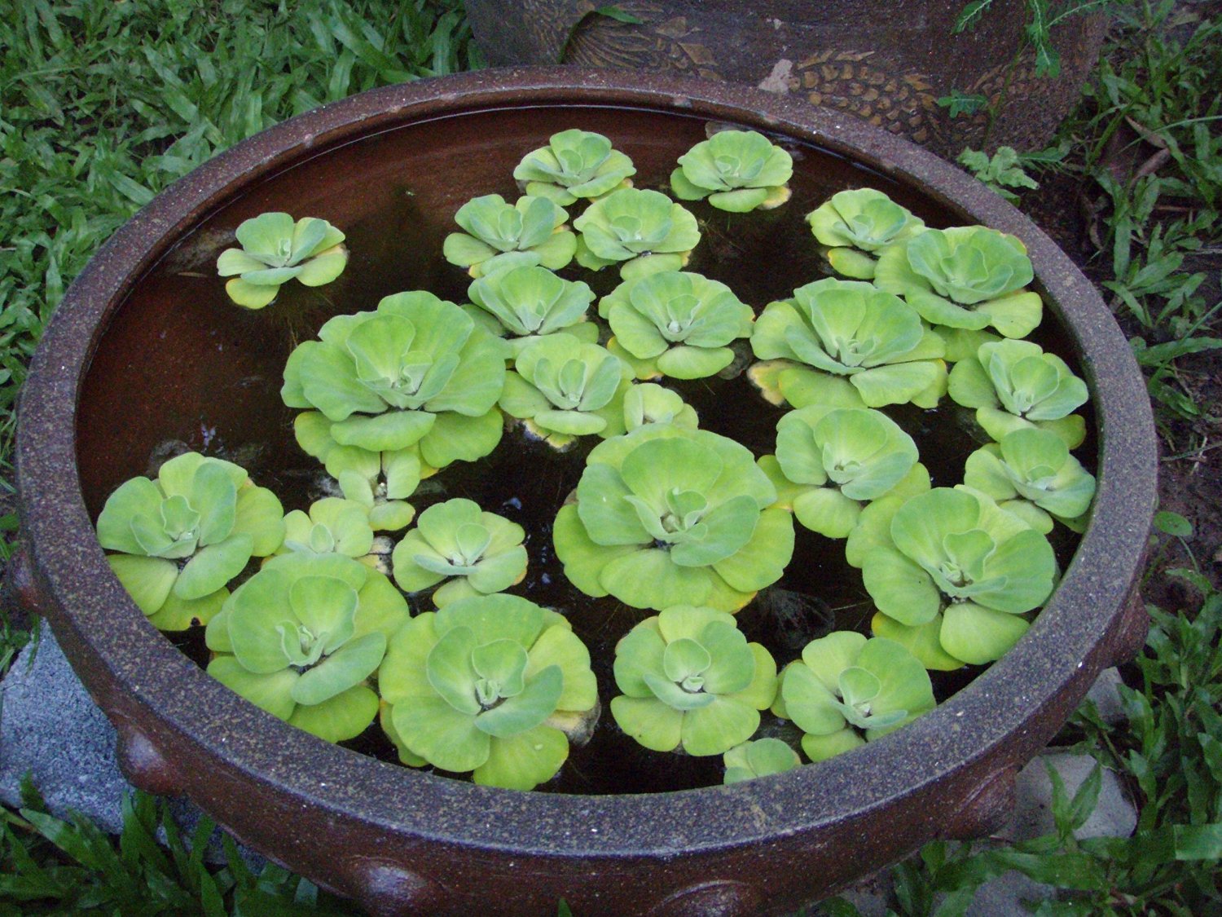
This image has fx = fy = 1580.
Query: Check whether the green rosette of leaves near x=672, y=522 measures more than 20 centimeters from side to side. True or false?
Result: false
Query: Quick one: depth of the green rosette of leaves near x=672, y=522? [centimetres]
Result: approx. 87.7 centimeters
